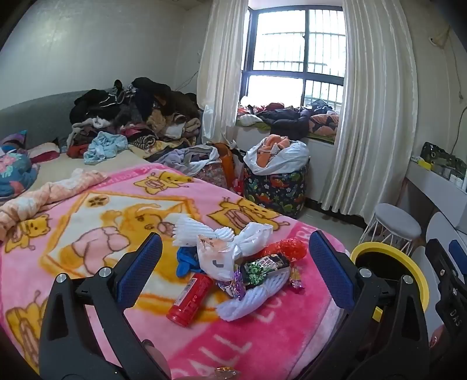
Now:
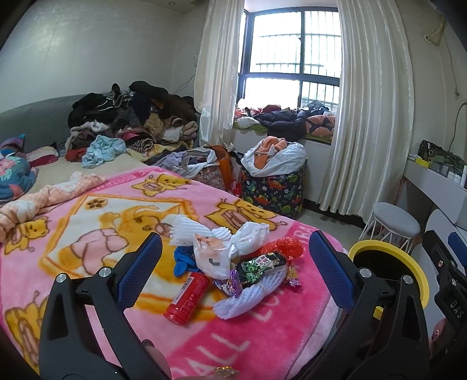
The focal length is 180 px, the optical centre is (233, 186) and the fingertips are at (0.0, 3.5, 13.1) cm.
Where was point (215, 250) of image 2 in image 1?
[219, 252]
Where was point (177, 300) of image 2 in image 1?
[180, 301]
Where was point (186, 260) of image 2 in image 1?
[188, 261]
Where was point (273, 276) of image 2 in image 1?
[276, 277]
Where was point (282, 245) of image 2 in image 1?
[285, 246]
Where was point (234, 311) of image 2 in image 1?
[237, 313]
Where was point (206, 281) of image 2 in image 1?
[209, 282]
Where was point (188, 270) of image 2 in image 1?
[191, 271]
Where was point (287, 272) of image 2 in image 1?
[290, 274]
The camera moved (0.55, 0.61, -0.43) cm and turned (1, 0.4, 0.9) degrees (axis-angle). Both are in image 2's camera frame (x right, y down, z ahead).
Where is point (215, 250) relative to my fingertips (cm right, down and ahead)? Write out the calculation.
In image 1: (219, 252)
Lens distortion: small
Without the rotation = (219, 252) rotated by (-1, -0.4, -0.9) degrees = (219, 256)
Disparity in y = 256 - 250 = 6 px, too small to triangulate
Depth by eye: about 25.0 cm
Right of the camera: about -2.6 cm
Down from the camera: about 9.5 cm
From the fingertips = (right, down, depth) - fingertips = (-2.6, 9.5, 25.0) - (0.0, 3.5, 13.1) = (-2.6, 6.0, 11.9) cm
Between the fingers? no
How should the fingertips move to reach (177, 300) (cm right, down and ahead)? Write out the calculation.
In image 1: (180, 301)
Lens distortion: too large to triangulate
Depth by eye: about 21.0 cm
Right of the camera: about -8.0 cm
Down from the camera: about 16.3 cm
From the fingertips = (right, down, depth) - fingertips = (-8.0, 16.3, 21.0) - (0.0, 3.5, 13.1) = (-8.0, 12.8, 7.9) cm
Between the fingers? no
